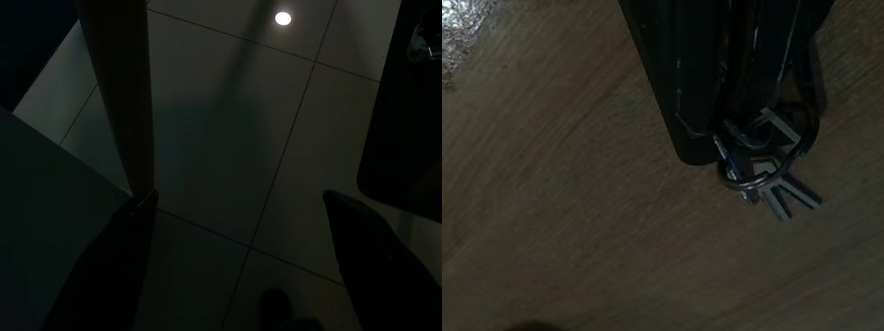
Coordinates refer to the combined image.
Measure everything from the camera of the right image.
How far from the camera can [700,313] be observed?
0.34m

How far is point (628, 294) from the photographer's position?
0.32 metres

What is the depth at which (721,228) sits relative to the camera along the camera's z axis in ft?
0.92

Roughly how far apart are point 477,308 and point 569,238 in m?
0.10

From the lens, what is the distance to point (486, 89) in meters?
0.21

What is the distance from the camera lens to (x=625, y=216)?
0.882 feet

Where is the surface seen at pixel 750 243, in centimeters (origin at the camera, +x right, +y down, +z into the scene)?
(5.2, 4.6, 29.0)

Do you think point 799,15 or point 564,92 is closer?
point 799,15

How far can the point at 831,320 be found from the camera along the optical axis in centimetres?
35.6

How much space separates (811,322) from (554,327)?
188 millimetres

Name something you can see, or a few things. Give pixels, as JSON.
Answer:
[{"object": "keys", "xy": [761, 165]}]

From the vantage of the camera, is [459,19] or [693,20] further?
[459,19]

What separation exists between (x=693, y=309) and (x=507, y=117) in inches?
7.62

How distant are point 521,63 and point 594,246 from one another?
12.4cm

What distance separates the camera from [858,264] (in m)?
0.31

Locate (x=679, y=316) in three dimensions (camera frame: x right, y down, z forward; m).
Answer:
(0.011, 0.108, 0.346)

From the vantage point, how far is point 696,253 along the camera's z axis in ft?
0.97

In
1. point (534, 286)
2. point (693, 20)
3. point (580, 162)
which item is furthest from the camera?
point (534, 286)
